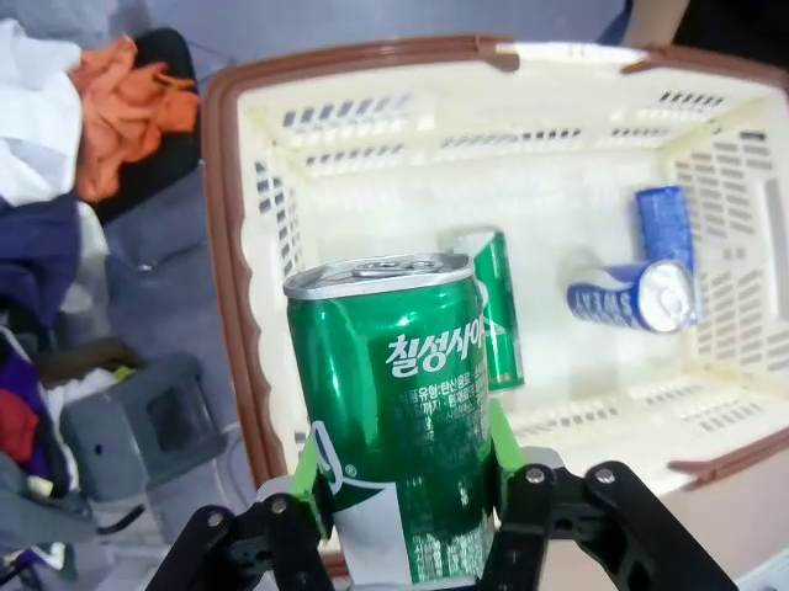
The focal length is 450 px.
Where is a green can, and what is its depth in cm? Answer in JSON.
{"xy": [387, 331], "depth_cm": 9.9}
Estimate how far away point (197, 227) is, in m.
1.210
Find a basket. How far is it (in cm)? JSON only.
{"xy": [360, 150], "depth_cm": 33.0}
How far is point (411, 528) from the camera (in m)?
0.107
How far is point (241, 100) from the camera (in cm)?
19.9
